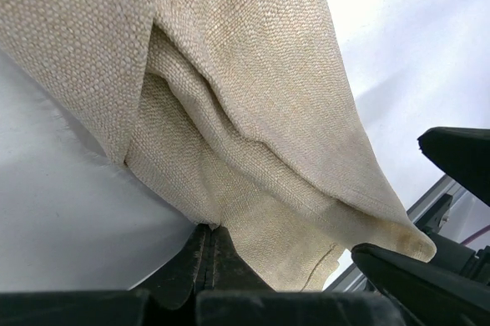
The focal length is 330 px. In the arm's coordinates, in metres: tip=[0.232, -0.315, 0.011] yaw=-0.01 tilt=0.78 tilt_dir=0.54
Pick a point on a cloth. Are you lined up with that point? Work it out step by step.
Cloth: pixel (216, 92)
Going straight down, the gripper lands at: (207, 227)
Gap right in the image ≈ -0.011 m (measured in the arm's xy plane; from this camera angle, the point appears right of the landing spot)
Gap up in the image ≈ 0.067 m
Image right, in the arm's axes = (cos(yaw), sin(yaw)) = (cos(-0.01), sin(-0.01)) = (1.000, -0.010)
Image up, in the arm's axes = (-sin(yaw), cos(yaw)) = (0.010, 1.000)
Move = gap right × image right + gap up × image up = -0.011 × (1.000, -0.010) + 0.067 × (0.010, 1.000) = (-0.010, 0.067) m
Target = tip + move = (0.232, -0.315) + (-0.010, 0.067) = (0.222, -0.248) m
Length of the move = √((-0.010)² + 0.067²) = 0.068 m
Lined up (within 0.02 m)? 0.068 ≥ 0.02, so no
